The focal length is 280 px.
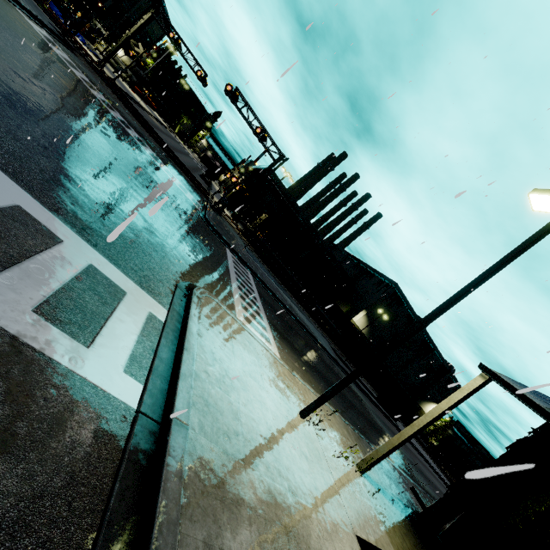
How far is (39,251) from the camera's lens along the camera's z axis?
4.30 m

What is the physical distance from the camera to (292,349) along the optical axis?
1498 cm

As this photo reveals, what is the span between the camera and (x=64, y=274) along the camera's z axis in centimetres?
443

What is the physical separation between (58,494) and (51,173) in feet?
21.4

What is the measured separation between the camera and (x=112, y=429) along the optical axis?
131 inches

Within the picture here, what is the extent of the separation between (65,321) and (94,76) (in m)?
27.9

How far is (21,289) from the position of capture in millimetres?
3582

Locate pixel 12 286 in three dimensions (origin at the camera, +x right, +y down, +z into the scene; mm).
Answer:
(-3345, 148, 3504)

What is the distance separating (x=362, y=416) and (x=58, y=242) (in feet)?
66.4

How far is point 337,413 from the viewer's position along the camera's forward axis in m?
12.1

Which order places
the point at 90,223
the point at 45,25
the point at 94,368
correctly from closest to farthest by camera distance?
the point at 94,368
the point at 90,223
the point at 45,25

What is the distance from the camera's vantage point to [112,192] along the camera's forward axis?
8523mm

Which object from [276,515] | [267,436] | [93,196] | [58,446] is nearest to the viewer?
[58,446]

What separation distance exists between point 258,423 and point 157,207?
19.3 feet

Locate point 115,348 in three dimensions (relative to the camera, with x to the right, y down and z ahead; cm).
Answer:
(-247, 114, 425)

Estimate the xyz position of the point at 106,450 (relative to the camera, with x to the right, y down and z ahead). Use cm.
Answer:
(-190, 197, 309)

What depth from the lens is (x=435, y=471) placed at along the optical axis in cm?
3747

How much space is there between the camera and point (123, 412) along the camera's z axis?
3609 millimetres

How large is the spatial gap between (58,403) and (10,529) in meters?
1.12

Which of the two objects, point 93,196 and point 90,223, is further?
point 93,196

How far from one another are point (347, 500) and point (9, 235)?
891 cm

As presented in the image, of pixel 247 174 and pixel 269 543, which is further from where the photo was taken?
pixel 247 174

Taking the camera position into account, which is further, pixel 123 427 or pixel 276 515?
pixel 276 515
